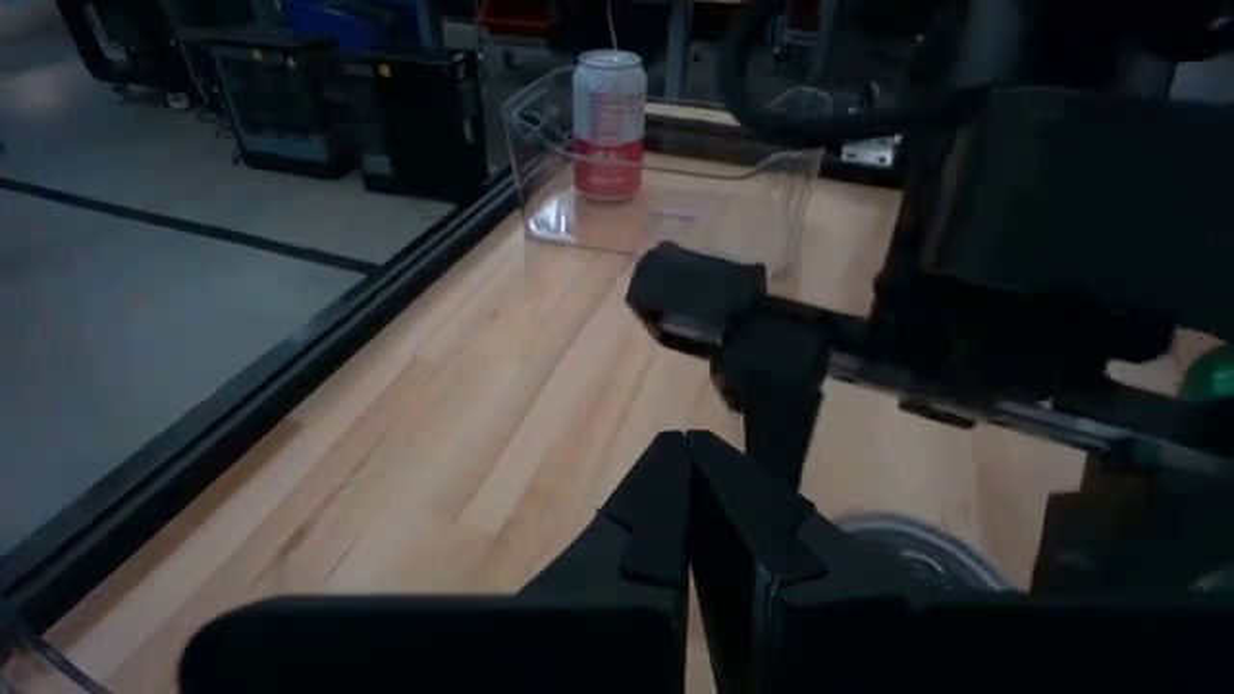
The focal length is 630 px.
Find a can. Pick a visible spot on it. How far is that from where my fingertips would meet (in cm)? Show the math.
Where the fingertips would meet: pixel (679, 462), depth: about 11.0 cm
Can: pixel (610, 78), depth: about 52.3 cm
Ahead = object depth - fingertip depth = 52.3 - 11.0 = 41.3 cm
Right of the fingertips: about -2.0 cm
Down from the fingertips: about -25.0 cm
Distance = sqrt(ahead^2 + right^2 + down^2) = sqrt(41.3^2 + (-2.0)^2 + (-25.0)^2) = 48.3 cm
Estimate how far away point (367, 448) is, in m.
0.35
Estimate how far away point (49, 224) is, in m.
2.35
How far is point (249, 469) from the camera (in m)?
0.33
